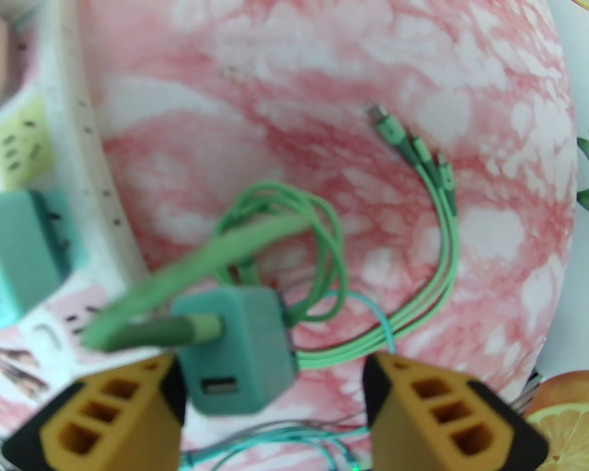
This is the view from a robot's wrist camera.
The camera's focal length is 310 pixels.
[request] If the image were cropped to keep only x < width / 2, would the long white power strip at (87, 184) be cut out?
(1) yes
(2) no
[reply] 2
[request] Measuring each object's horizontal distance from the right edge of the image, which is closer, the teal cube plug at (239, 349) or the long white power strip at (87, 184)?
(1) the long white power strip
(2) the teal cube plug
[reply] 2
